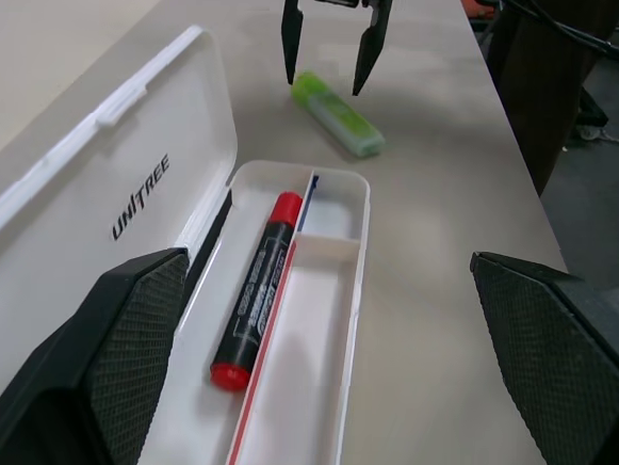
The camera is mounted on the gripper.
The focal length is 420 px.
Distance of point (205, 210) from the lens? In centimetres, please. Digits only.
23.6
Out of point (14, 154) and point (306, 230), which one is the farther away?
point (14, 154)
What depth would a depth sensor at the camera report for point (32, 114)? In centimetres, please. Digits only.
34.4
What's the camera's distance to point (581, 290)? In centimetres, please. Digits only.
7.2
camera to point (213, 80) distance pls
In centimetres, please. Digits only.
21.9
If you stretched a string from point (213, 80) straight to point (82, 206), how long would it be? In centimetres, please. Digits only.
11.2
